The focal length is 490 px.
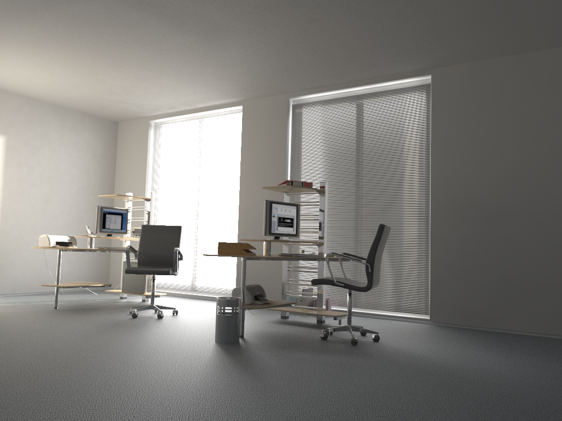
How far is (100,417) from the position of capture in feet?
7.36

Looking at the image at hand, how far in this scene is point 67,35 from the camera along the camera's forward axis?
16.9 ft

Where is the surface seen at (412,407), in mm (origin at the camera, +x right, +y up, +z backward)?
(684, -1027, -2533)

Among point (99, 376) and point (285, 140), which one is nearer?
point (99, 376)

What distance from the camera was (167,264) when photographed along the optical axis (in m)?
5.79

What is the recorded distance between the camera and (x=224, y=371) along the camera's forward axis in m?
3.15

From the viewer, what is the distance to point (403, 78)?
5963mm

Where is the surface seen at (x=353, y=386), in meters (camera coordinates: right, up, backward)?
(0.43, -1.05, -2.90)

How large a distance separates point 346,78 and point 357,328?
10.7 feet

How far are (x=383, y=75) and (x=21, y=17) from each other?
404 cm

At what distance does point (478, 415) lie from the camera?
244cm

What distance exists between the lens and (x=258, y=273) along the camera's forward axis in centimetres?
688

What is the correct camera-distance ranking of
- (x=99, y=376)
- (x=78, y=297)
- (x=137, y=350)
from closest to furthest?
(x=99, y=376) → (x=137, y=350) → (x=78, y=297)

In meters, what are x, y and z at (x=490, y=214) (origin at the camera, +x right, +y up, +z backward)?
(2.29, -0.04, -5.30)

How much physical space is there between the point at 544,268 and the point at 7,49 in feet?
20.8

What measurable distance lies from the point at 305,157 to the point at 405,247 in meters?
1.86

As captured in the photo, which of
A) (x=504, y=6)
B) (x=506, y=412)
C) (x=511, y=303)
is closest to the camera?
(x=506, y=412)

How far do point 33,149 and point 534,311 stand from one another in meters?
7.12

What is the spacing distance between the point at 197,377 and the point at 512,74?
180 inches

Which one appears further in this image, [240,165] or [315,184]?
[240,165]

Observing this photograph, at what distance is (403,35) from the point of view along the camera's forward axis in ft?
16.1

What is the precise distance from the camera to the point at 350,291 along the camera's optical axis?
4491 mm
